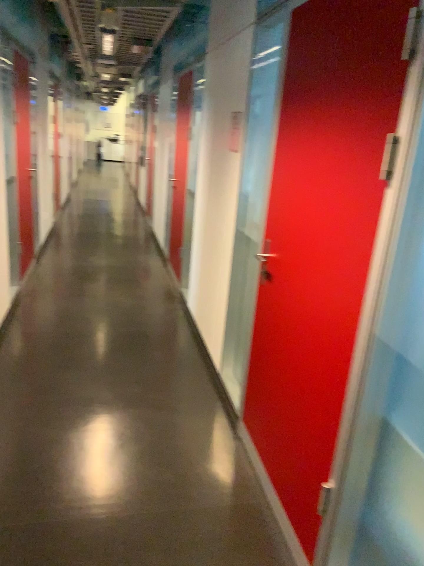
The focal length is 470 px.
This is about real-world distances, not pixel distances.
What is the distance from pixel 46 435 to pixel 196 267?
4.99ft

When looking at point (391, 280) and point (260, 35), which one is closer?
point (391, 280)

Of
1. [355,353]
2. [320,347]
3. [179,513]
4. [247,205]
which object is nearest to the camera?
[355,353]

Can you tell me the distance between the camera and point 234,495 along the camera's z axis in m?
2.16

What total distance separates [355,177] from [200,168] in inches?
79.6

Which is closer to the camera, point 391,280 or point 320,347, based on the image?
point 391,280

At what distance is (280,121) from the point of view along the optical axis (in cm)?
184

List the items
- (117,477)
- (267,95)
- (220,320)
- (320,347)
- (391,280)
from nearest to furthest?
(391,280), (320,347), (117,477), (267,95), (220,320)

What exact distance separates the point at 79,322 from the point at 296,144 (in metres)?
2.62

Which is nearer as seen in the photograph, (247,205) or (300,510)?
(300,510)

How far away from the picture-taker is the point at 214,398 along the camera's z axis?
294cm

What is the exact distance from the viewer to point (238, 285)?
8.85ft

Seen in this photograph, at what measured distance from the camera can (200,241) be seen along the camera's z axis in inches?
132

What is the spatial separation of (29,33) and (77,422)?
3023 mm

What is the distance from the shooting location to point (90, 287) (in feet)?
15.3

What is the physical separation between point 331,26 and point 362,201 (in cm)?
64

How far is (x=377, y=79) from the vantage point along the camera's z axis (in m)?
1.36

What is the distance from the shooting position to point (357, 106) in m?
1.48

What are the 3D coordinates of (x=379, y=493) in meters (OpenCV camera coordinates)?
(0.53, 0.68, 1.49)

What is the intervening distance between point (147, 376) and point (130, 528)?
1.27 m

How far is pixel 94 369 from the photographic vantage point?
124 inches

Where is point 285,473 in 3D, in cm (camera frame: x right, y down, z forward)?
(32, 85, 203)

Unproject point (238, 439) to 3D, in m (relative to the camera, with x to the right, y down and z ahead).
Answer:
(0.15, 0.87, 2.52)
